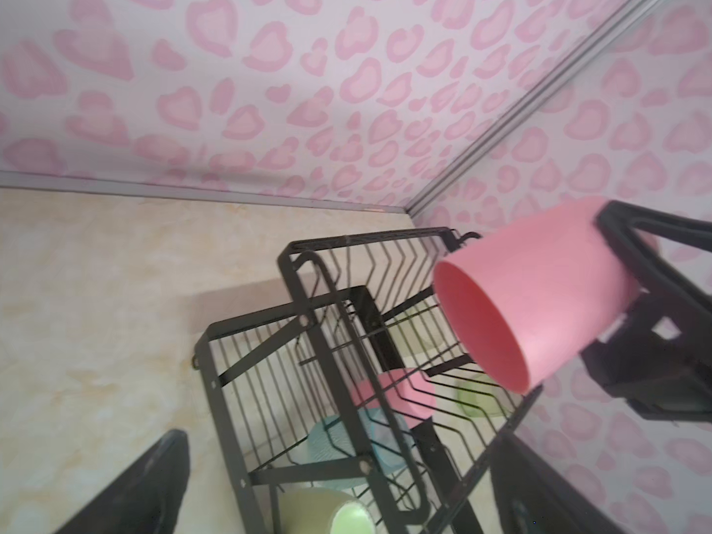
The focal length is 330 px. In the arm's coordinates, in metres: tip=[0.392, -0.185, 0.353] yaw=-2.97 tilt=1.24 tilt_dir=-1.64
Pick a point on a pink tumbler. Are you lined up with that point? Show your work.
Pink tumbler: pixel (537, 286)
Where the gripper would land if lowered vertically: (126, 526)
Gap right in the picture: about 0.098 m
Gap up in the picture: about 0.072 m
Picture right, in the arm's axes = (cos(yaw), sin(yaw)) = (cos(-2.97), sin(-2.97)) = (-0.985, -0.171)
Picture up, in the arm's axes = (-sin(yaw), cos(yaw)) = (0.171, -0.985)
Move = gap right * picture right + gap up * picture up = 0.098 * (-0.985, -0.171) + 0.072 * (0.171, -0.985) = (-0.084, -0.088) m
Goal = tip + move = (0.392, -0.185) + (-0.084, -0.088) = (0.308, -0.273) m
Length of the move = sqrt((-0.084)^2 + (-0.088)^2) = 0.122 m
Lined up (within 0.02 m)? 0.122 >= 0.02, so no
